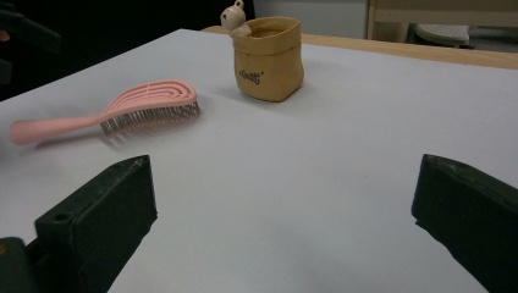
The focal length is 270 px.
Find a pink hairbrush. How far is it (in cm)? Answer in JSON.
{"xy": [155, 103], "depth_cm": 28.9}
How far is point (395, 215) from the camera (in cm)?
17.6
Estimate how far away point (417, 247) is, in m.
0.157
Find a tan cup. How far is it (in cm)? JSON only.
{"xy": [269, 70], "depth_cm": 28.7}
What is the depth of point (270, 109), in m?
0.304
